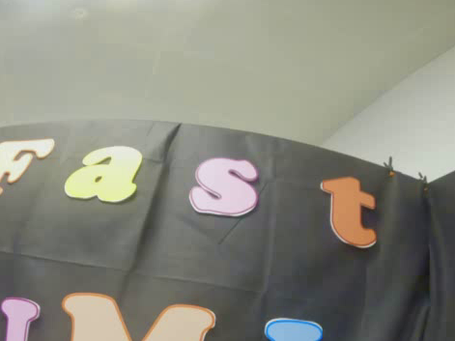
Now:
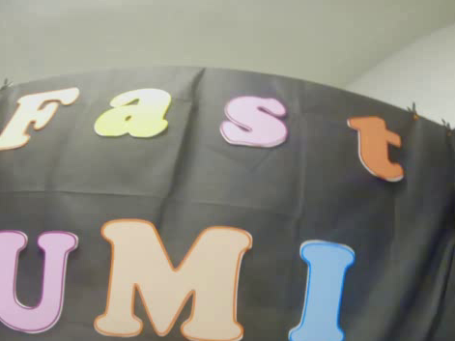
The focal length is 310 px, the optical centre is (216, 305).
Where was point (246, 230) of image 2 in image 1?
[209, 308]
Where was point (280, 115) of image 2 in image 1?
[251, 179]
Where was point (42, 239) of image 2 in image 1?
[6, 304]
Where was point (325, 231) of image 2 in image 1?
[291, 307]
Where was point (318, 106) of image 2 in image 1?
[290, 169]
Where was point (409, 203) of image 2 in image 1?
[381, 270]
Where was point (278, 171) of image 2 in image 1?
[245, 243]
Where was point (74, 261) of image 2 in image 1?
[36, 331]
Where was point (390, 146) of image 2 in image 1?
[364, 209]
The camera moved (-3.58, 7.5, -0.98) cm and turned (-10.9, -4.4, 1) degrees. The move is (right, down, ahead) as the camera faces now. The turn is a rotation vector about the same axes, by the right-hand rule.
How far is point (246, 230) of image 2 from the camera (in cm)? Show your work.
Match in image 1: (209, 308)
Lens distortion: too large to triangulate
Depth ≈ 78.6 cm
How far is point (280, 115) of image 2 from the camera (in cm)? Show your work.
Match in image 1: (251, 179)
Lens distortion: too large to triangulate
Depth ≈ 80.2 cm
